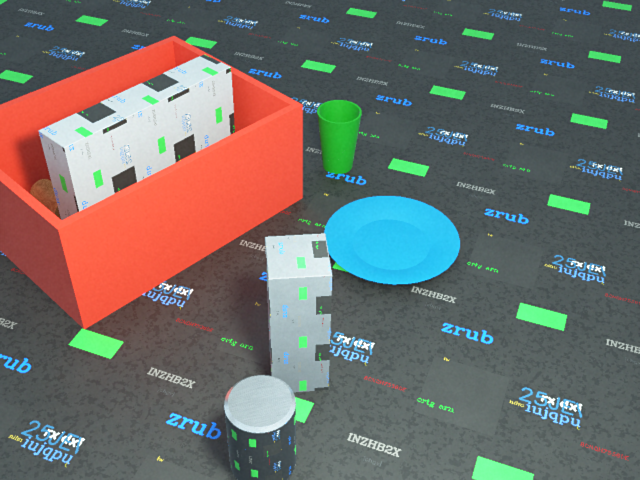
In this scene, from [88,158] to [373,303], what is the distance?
0.425m

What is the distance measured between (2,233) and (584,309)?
80.7 cm

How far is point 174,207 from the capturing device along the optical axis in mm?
1056

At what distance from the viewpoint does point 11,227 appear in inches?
41.80

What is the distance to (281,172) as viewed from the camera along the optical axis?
3.902 ft

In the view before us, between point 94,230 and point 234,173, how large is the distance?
224 mm

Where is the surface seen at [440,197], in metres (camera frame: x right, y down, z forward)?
(0.191, -0.068, 1.267)

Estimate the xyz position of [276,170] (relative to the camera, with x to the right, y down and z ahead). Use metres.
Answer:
(-0.064, -0.103, 1.178)

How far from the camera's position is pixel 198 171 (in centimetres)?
105.7

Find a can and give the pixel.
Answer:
(261, 428)

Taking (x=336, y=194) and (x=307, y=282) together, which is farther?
(x=336, y=194)

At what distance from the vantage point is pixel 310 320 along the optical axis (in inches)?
34.96

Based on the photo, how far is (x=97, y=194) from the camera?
3.562 feet

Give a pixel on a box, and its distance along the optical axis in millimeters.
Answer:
(299, 310), 876 millimeters

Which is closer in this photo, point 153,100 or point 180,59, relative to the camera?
point 153,100

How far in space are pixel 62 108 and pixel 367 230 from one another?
0.495 m

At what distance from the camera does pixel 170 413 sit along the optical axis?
943mm

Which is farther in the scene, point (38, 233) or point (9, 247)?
point (9, 247)

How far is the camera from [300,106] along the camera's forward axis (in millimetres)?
1148
